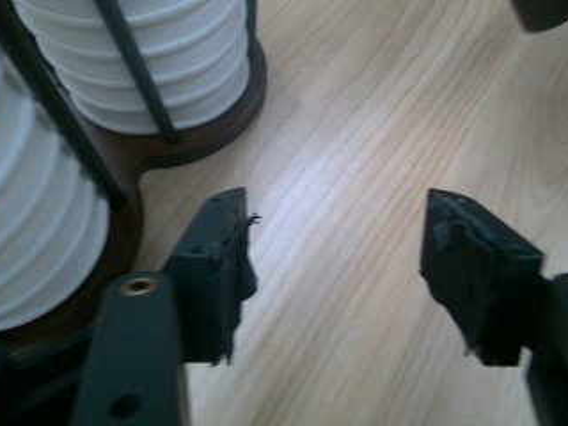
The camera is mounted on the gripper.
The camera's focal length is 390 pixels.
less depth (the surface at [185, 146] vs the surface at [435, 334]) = surface at [435, 334]
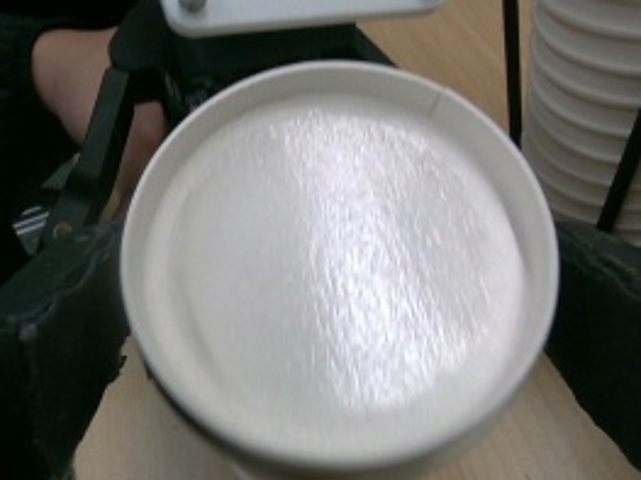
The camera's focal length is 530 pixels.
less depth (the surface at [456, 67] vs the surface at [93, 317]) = surface at [93, 317]
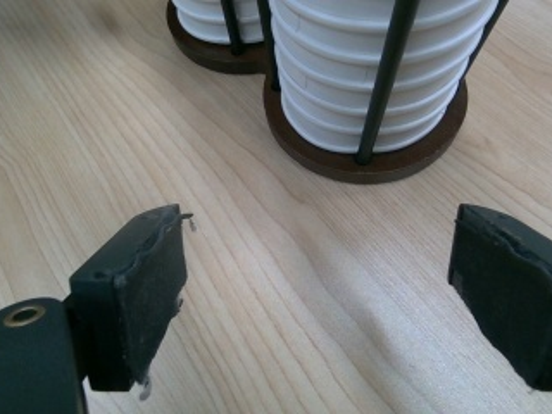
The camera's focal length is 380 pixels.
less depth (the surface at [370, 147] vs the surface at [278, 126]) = surface at [370, 147]
